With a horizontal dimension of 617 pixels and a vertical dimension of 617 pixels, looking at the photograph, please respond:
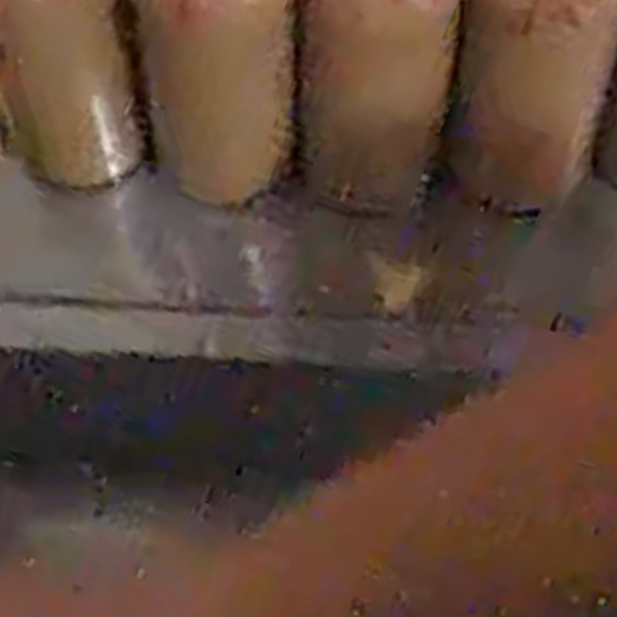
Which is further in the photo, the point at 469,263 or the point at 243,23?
the point at 469,263

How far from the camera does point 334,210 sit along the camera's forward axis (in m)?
0.755

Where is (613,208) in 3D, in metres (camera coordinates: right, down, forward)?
(0.168, -0.055, 0.766)

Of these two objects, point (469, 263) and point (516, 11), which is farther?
point (469, 263)

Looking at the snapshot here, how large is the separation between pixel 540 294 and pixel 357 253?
4.22 inches

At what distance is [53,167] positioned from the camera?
2.611 feet

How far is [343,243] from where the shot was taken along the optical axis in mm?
762

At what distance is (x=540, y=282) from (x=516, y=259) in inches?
0.80

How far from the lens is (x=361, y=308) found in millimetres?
775

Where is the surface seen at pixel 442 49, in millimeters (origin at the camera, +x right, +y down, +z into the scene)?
(65, -126, 681)

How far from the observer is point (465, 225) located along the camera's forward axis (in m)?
0.763

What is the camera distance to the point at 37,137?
77.7 centimetres

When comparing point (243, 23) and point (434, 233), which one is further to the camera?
point (434, 233)

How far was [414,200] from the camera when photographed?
0.753 metres

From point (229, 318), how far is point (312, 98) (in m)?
0.130

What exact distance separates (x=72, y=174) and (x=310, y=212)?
0.145 meters

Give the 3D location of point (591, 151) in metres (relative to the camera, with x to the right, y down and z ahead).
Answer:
(0.149, -0.083, 0.738)

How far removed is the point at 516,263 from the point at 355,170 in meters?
0.108

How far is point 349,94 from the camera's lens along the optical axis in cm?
70.9

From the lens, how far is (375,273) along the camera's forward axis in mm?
769

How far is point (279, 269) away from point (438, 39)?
0.158m
